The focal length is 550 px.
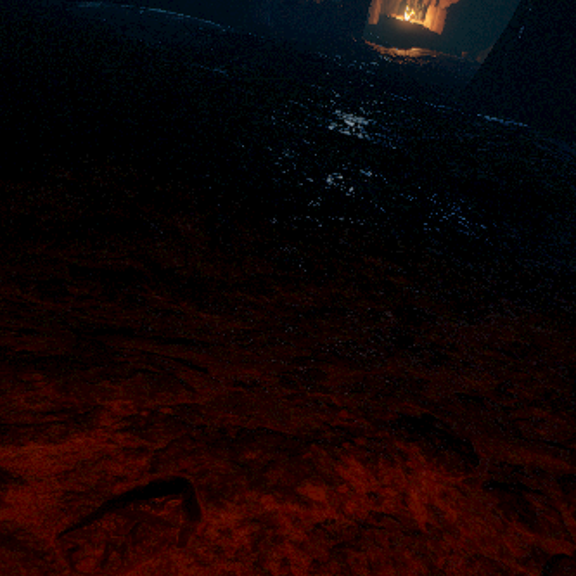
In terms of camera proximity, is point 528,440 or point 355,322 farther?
point 355,322

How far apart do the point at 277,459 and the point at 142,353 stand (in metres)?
0.46

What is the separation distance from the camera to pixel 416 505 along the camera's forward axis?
1.08m

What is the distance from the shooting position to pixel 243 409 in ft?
3.95

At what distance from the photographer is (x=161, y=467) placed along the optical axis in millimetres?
988

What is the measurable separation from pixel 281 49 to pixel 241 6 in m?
2.65

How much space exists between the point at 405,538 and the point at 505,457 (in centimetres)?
49

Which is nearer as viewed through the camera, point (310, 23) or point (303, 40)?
point (303, 40)

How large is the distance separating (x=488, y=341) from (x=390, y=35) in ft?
51.6

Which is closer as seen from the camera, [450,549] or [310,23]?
[450,549]

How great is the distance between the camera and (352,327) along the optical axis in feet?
6.05

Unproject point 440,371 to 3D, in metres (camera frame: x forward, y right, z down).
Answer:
(1.69, 0.48, 0.27)

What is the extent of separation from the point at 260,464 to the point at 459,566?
429mm

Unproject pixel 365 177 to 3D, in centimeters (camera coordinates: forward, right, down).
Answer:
(325, 46, -62)

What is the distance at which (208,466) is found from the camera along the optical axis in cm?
102

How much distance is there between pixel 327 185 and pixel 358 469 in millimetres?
2027

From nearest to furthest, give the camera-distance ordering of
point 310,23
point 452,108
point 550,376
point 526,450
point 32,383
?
1. point 32,383
2. point 526,450
3. point 550,376
4. point 452,108
5. point 310,23

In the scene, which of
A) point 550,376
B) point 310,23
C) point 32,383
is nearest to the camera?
point 32,383

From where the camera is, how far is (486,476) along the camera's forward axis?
125 cm

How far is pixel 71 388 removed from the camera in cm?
111

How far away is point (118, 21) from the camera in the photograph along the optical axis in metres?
6.50

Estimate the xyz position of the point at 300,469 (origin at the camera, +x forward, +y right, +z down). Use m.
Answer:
(1.07, 0.03, 0.37)

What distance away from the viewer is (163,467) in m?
1.00
